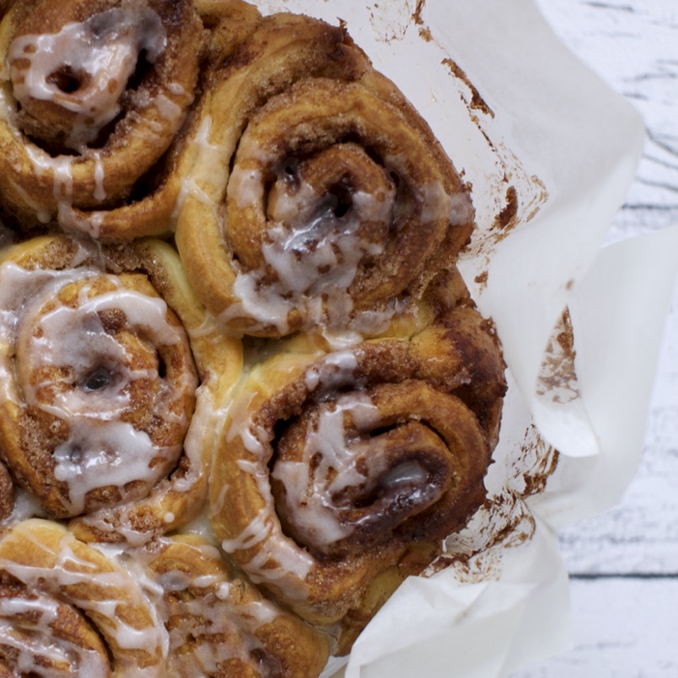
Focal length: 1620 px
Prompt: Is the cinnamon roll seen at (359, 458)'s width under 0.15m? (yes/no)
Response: Yes.

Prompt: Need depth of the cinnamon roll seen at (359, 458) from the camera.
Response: Approximately 493mm.

